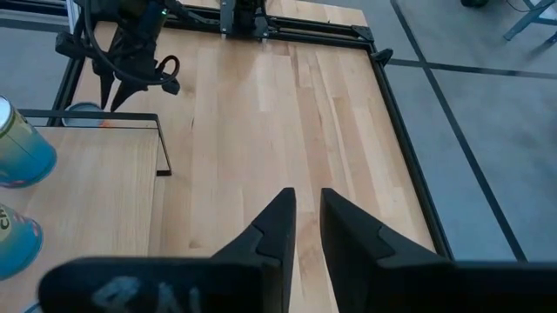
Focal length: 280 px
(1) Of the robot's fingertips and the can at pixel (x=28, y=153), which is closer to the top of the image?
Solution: the can at pixel (x=28, y=153)
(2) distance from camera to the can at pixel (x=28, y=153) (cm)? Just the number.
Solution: 30.1
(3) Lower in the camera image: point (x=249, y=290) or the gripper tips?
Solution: point (x=249, y=290)
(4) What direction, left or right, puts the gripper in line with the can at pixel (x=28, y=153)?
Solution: left
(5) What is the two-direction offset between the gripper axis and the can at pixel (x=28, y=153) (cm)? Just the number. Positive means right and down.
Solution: [-28.1, 4.9]
